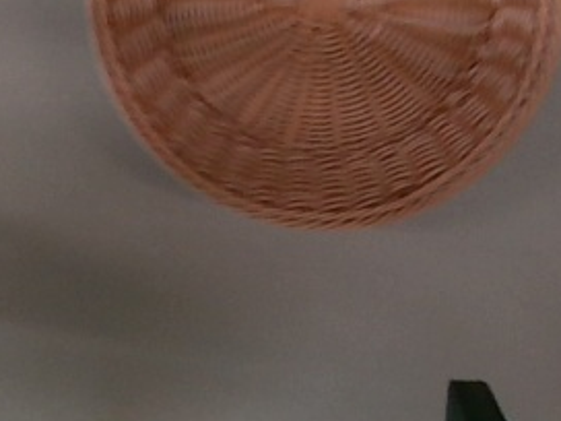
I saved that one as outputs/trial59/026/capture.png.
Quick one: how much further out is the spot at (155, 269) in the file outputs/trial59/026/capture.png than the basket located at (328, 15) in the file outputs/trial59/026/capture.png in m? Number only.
0.100
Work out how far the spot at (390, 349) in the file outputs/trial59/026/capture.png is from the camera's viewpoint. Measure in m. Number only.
0.637
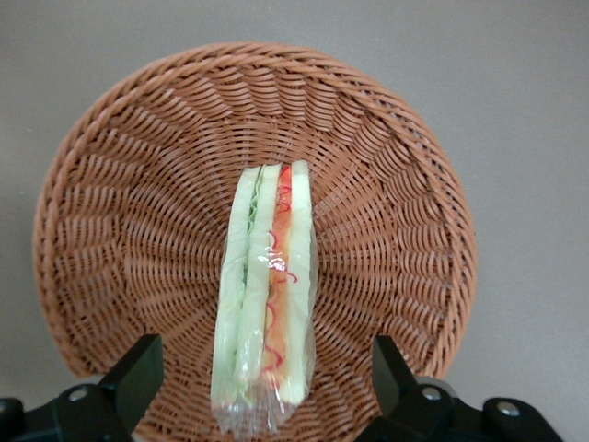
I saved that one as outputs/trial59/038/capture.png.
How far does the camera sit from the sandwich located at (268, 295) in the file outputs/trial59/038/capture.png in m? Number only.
0.189
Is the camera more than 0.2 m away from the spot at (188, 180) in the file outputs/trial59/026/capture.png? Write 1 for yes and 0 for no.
1
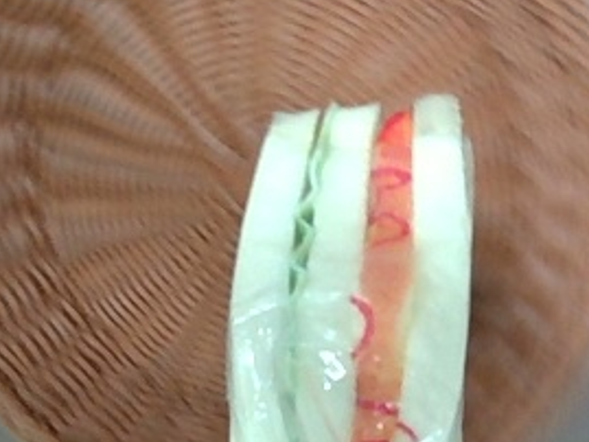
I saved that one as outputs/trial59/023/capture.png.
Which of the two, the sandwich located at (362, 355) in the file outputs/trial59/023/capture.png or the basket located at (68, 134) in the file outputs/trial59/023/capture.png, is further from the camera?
basket
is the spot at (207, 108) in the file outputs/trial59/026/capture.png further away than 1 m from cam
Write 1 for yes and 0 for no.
0
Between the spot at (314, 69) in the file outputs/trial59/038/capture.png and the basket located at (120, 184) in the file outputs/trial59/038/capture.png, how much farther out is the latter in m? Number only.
0.044
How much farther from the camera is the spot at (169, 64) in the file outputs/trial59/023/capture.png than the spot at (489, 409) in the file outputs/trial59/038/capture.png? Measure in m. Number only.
0.292
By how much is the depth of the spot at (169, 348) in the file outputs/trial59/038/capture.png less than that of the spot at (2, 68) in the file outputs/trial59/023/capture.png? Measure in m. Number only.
0.097
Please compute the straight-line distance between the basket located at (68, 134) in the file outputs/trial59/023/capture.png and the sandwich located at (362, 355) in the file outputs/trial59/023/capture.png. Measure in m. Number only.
0.271
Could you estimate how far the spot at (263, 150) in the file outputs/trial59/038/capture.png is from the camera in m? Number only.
0.269
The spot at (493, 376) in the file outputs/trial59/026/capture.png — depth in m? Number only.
0.639
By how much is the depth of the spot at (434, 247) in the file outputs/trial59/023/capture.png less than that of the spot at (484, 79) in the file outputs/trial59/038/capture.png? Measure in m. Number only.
0.096
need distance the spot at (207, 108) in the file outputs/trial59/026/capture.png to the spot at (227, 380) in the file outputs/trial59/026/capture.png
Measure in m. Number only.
0.235
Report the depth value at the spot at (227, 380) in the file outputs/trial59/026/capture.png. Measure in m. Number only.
0.661
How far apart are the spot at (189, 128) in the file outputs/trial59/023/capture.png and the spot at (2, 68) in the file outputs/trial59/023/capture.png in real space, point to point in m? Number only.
0.080
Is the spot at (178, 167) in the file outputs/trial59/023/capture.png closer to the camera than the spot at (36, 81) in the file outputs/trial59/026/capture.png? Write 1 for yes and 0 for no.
1
